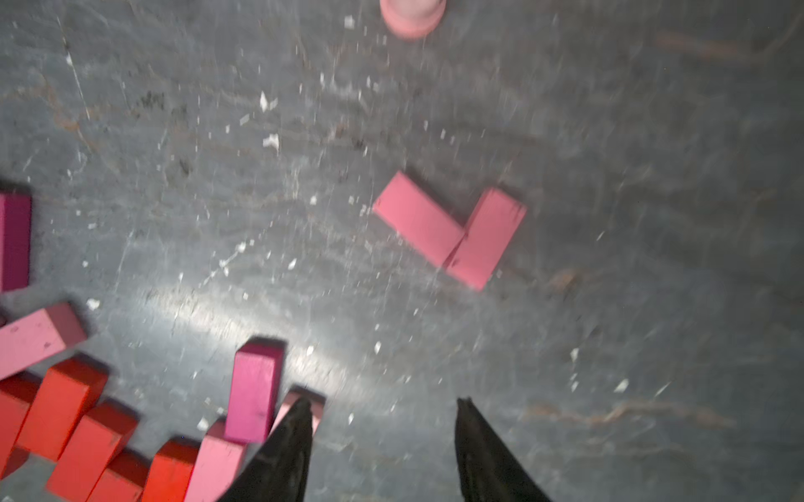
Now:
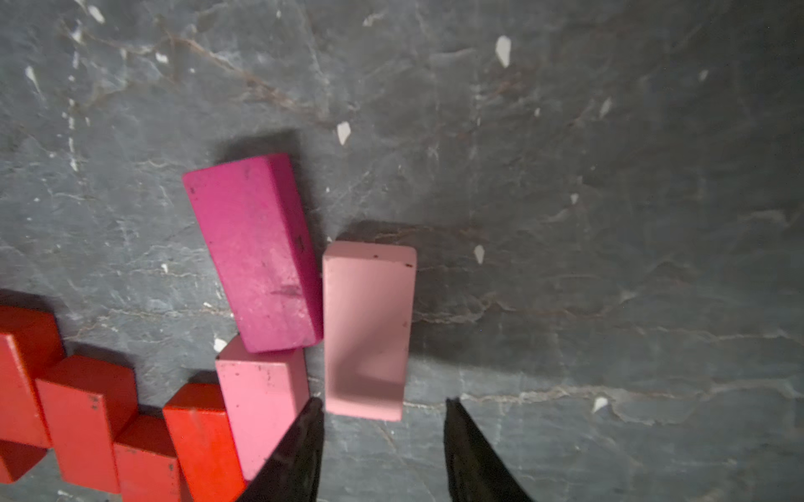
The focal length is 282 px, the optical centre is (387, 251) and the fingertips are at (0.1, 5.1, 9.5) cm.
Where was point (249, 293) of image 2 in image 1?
[240, 409]
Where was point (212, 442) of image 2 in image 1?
[173, 484]
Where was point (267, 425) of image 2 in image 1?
[214, 481]
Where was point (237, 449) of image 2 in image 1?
[186, 493]
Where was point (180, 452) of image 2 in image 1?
[148, 485]
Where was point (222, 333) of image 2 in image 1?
[207, 417]
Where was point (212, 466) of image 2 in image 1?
[164, 499]
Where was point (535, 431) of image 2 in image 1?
out of view
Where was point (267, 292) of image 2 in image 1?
[249, 411]
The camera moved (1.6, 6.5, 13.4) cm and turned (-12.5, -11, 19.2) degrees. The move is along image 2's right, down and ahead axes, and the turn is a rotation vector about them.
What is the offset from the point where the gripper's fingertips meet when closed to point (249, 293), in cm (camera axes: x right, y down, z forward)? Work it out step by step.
In image 1: (240, 409)
Lens distortion: small
Corrected for the turn = (240, 409) rotated by (12.5, 11, -19.2) degrees = (353, 355)
Disparity in x = 353 - 249 = 104 px
Pixels from centre = 353 - 387 = -34 px
Depth = (focal length * move right - pixels from centre * move ahead) / disparity = (282 * 1.6 - (-34) * 13.4) / 104 = (451.2 - (-455.6)) / 104 = 906.8 / 104 = 8.7 cm
Right of the camera = (x - centre x) * depth / focal length = (249 - 387) * 8.7 / 282 = -4.3 cm
Down from the camera = (y - centre y) * depth / focal length = (293 - 251) * 8.7 / 282 = 1.3 cm
Offset = (right, down, depth) - fingertips = (-4.3, 1.3, 8.7) - (0.1, 5.1, 9.5) = (-4.4, -3.8, -0.8) cm
Between the fingers? no
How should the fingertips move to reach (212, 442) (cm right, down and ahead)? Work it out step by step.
In image 1: (173, 484)
Lens distortion: small, but non-square pixels can throw off triangulation
Estimated depth: about 12.0 cm
Right of the camera: about -7.5 cm
Down from the camera: about 7.6 cm
Offset = (right, down, depth) - fingertips = (-7.5, 7.6, 12.0) - (0.1, 5.1, 9.5) = (-7.6, 2.5, 2.5) cm
Between the fingers? no
